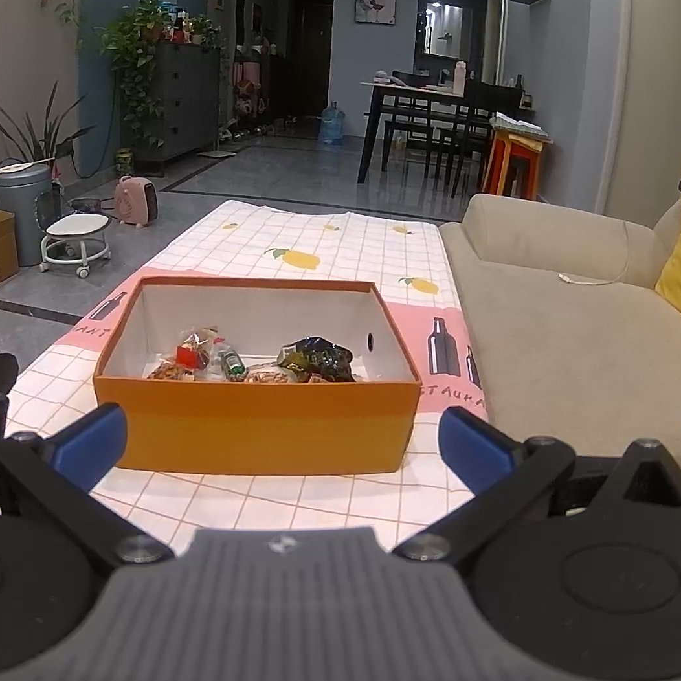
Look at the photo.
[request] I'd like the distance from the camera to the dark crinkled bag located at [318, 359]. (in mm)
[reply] Close to 519 mm.
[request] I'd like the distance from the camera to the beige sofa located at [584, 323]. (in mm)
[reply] Close to 765 mm.
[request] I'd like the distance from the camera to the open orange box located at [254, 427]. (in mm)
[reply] Close to 425 mm.
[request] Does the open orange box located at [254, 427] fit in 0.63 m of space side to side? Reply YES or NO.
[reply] YES.
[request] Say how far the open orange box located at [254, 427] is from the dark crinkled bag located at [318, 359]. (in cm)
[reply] Just about 12.5 cm.
